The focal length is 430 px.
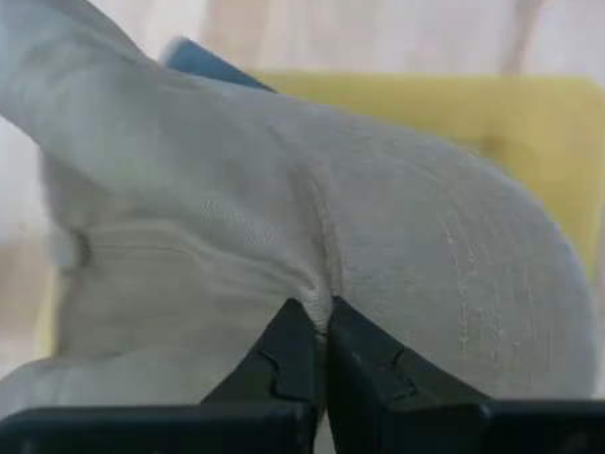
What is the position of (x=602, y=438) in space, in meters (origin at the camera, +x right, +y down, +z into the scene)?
(0.025, 0.018, 0.038)

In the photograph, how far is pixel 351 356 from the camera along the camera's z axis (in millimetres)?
74

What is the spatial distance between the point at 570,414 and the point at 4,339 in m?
0.429

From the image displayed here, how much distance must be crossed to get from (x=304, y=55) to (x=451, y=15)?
0.085m

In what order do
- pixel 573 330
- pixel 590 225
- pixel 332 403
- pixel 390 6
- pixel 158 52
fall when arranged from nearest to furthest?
pixel 332 403
pixel 573 330
pixel 590 225
pixel 390 6
pixel 158 52

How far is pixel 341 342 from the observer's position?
0.080m

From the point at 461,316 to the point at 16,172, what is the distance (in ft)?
1.224

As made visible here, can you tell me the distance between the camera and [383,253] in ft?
0.412

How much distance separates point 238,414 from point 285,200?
88 millimetres

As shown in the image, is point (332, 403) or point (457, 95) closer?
point (332, 403)

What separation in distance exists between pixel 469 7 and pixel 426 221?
0.552 feet

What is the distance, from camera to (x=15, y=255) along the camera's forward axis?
348 mm

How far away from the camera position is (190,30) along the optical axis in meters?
0.296

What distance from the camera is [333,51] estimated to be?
10.39 inches

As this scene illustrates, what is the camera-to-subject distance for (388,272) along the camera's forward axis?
0.125m

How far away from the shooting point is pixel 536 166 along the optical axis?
8.97 inches

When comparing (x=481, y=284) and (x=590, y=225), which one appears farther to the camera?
(x=590, y=225)

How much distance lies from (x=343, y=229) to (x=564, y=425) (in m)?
0.089

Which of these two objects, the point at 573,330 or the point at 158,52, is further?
the point at 158,52

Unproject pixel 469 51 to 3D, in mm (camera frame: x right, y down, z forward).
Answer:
(89, -94, 240)

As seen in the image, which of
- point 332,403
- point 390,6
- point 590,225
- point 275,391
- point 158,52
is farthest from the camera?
point 158,52

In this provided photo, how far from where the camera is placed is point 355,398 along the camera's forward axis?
0.073 metres

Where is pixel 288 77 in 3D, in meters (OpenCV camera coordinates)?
(-0.009, -0.093, 0.270)
